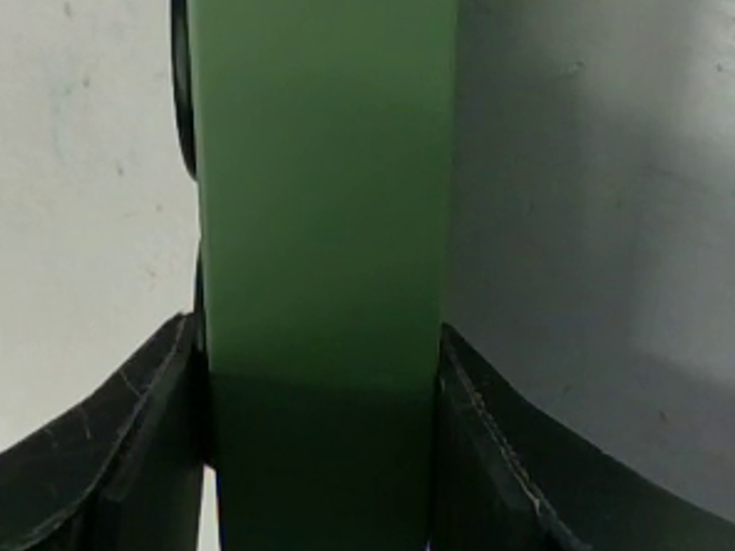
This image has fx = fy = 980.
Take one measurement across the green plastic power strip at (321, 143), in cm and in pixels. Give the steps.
Actual size ~ 2.9 cm
Endpoints: (197, 143), (450, 143)
Size in pixels = 450 - 197 = 253 px
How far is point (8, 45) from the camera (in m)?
0.233
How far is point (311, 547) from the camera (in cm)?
13.2
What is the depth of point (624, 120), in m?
0.128
